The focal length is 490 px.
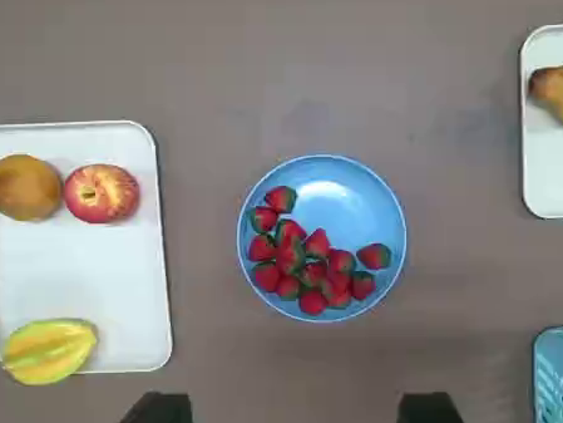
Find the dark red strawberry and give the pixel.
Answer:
(307, 265)

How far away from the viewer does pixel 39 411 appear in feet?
2.091

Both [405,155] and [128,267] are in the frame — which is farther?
[128,267]

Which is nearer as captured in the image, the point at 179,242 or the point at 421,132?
the point at 421,132

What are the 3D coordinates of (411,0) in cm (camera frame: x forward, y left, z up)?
(55.9, -14.9, 24.0)

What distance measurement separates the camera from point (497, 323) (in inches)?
22.57

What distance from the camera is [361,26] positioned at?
1.859ft

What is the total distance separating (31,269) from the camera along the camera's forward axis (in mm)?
623

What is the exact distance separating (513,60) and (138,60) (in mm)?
435

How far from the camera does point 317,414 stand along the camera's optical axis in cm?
60.3

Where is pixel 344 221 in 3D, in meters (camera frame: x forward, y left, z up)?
(0.577, -0.075, -0.012)

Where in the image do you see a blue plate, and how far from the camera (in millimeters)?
(363,207), 574 millimeters

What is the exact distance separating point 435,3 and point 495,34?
78 mm

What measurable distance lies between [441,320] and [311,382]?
182mm

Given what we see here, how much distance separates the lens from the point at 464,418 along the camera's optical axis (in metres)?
0.585

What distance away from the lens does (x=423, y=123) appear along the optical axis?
56.7 centimetres

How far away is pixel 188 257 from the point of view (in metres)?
0.605

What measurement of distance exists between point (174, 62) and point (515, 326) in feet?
1.710
